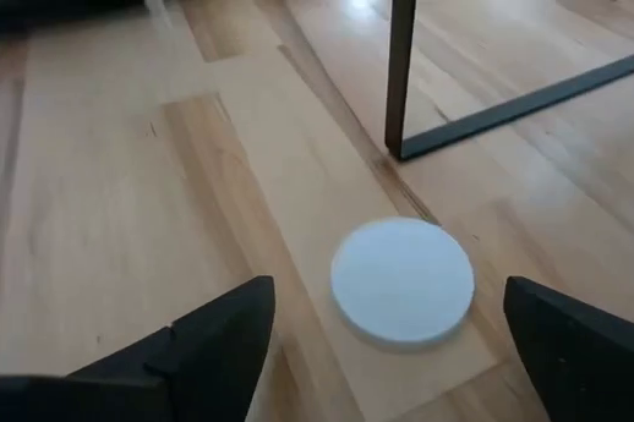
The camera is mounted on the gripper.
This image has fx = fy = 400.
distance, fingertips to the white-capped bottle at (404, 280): 0.018 metres
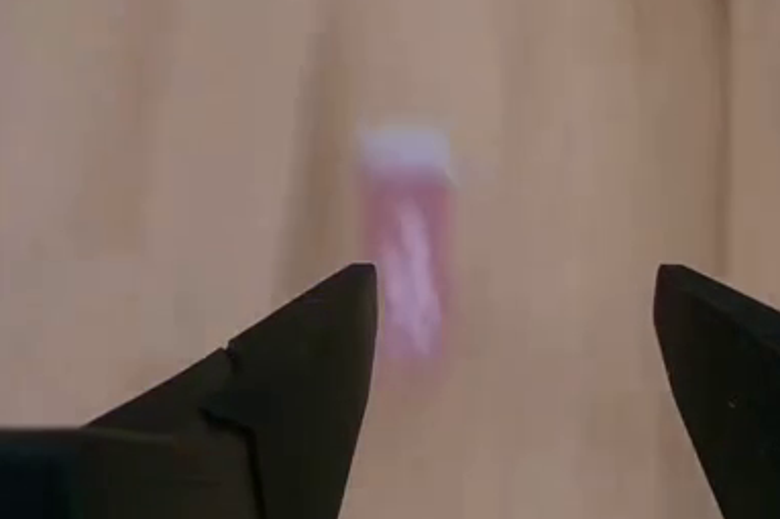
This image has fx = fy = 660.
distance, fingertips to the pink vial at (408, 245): 0.093 metres
